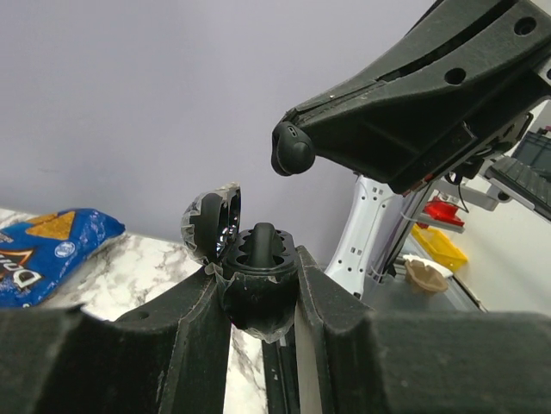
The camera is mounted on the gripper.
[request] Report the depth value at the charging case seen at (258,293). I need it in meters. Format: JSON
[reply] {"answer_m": 0.094}
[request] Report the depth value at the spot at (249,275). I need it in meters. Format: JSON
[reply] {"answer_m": 0.093}
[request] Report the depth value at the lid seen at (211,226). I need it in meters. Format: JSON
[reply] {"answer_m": 0.096}
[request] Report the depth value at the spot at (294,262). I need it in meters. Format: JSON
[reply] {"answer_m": 0.112}
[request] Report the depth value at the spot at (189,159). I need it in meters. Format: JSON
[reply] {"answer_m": 0.692}
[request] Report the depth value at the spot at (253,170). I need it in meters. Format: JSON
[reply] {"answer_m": 0.719}
